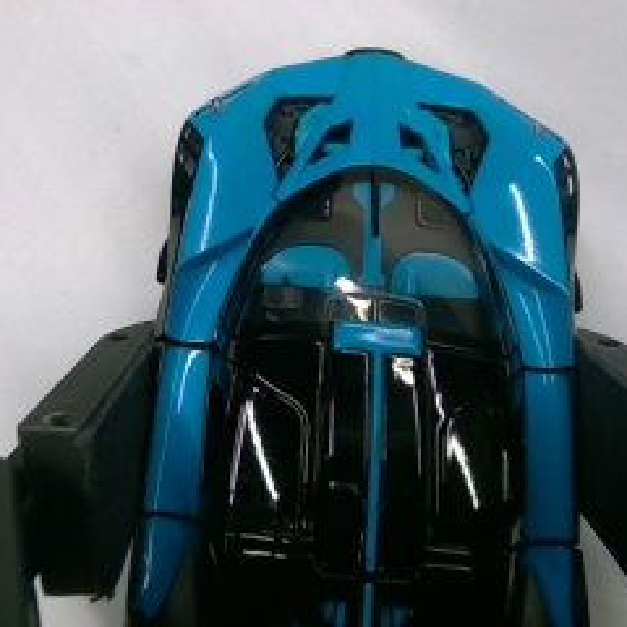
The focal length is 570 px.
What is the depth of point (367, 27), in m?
0.129
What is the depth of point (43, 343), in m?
0.109
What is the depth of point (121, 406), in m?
0.069
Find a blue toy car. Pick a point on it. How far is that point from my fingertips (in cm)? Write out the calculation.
Where the fingertips would meet: at (341, 346), depth ~ 11.2 cm
Blue toy car: at (361, 482), depth ~ 7.2 cm
Forward = object depth - fingertip depth = 7.2 - 11.2 = -4.0 cm
Right of the fingertips ~ -0.1 cm
Down from the fingertips ~ 1.5 cm
Distance = sqrt(forward**2 + right**2 + down**2) = sqrt((-4.0)**2 + (-0.1)**2 + 1.5**2) = 4.3 cm
